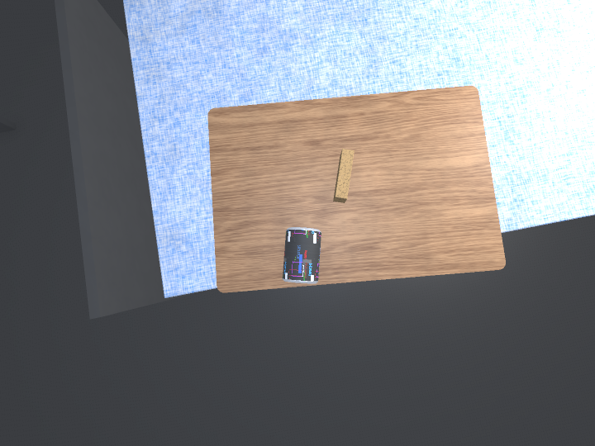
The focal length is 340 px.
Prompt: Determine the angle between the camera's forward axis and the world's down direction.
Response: 7°

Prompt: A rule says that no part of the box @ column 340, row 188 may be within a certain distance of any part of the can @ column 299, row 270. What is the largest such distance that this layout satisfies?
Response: 76 mm

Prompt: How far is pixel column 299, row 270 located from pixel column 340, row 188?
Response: 191 mm

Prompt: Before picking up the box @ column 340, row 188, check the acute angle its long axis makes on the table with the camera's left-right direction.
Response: 81°

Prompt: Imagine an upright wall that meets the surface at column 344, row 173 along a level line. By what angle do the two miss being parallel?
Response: 89°

